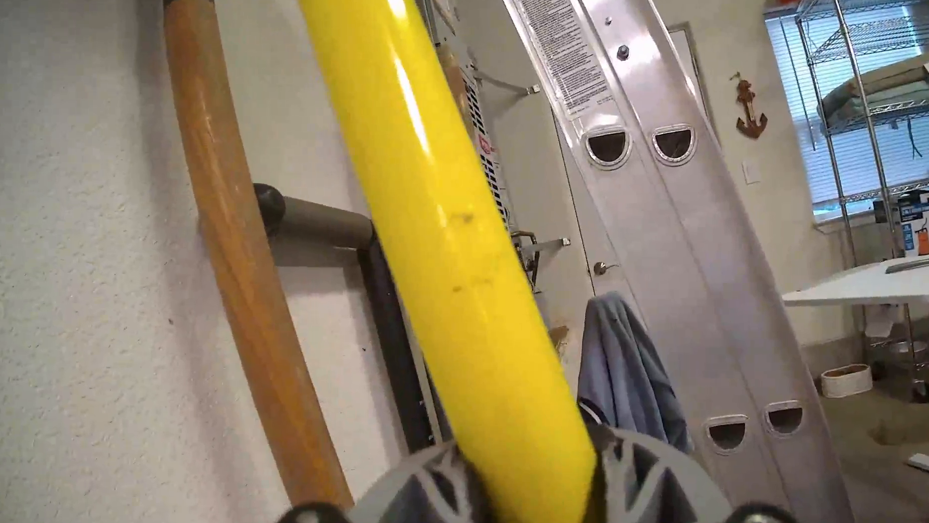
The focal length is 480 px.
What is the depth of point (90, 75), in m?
0.23
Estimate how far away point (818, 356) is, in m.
2.76
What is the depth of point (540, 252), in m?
2.81
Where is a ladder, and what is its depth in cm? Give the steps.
Position in the image: (633, 125)
Edges: (602, 220), (725, 164)
Apparent size = √((725 − 602)² + (220 − 164)²) = 135 px
True size ≈ 13.2 cm
Distance from the camera = focal length × true size / apparent size = 480 × 13.2 / 135 = 46.9 cm
